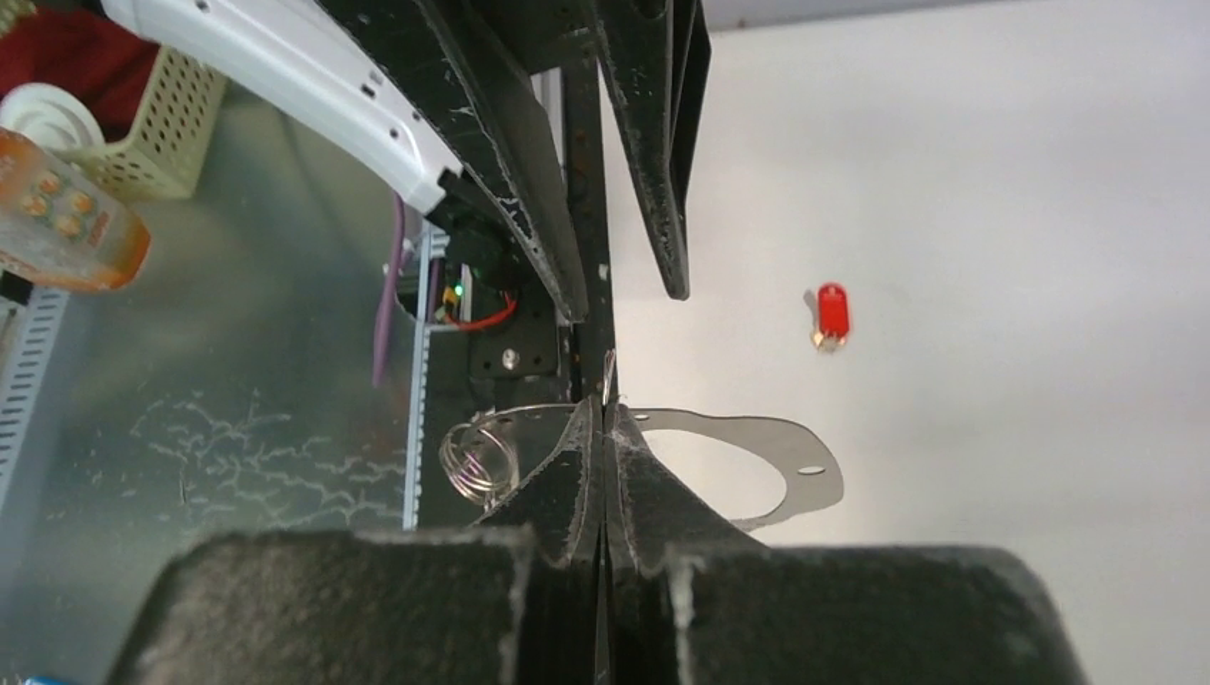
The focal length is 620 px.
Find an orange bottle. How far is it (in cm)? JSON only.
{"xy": [73, 236], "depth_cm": 49.0}
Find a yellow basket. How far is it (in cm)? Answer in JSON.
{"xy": [144, 167], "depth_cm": 53.9}
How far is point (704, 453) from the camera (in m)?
0.456
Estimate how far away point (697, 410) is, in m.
0.470
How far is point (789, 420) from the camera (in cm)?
46.0
